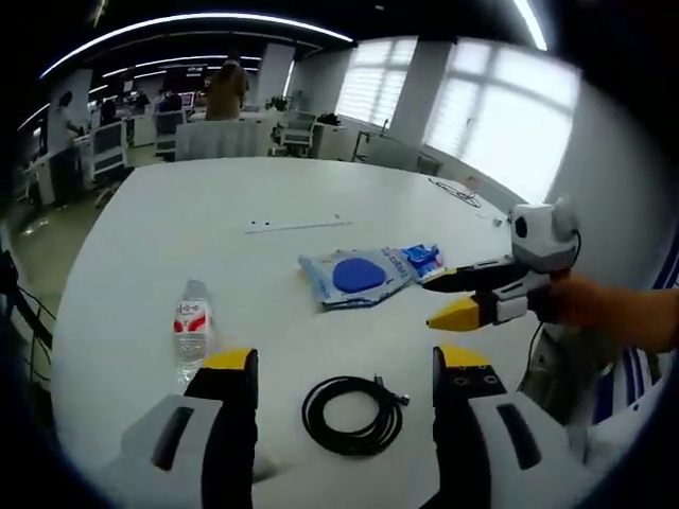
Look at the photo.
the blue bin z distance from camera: Not in this picture
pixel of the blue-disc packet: (360,278)
